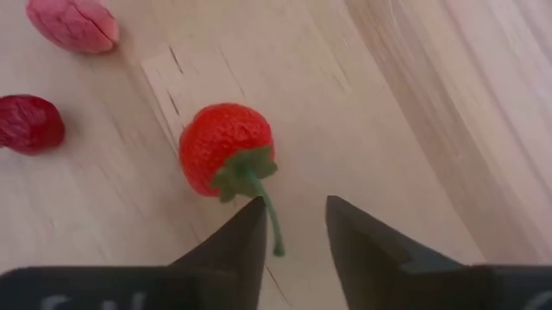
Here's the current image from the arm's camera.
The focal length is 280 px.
The strawberry at (226, 148) appears at a camera distance of 0.10 m.
With respect to the gripper tips, the lateral displacement of the strawberry at (226, 148) is 0.03 m left.
In the gripper's camera frame, the direction toward the strawberry at (226, 148) is up.
